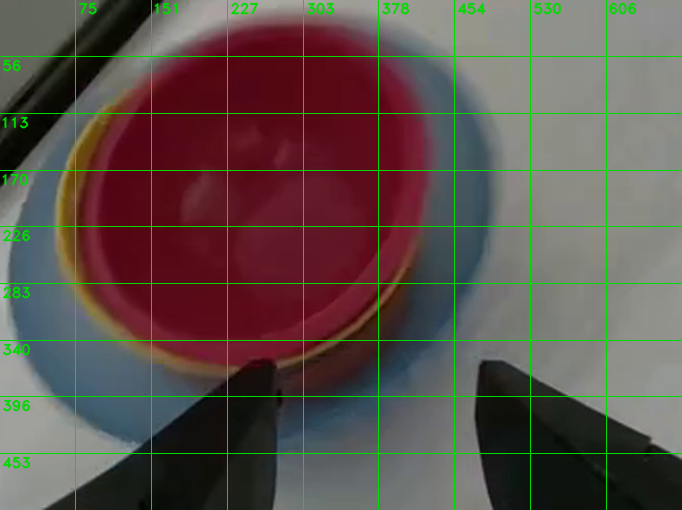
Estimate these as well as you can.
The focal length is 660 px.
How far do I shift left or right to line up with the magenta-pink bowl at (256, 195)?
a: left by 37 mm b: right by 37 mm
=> a
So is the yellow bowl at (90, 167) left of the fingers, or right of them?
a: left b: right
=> a
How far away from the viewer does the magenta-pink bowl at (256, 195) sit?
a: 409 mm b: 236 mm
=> b
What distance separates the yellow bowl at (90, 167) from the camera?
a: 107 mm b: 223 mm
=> b
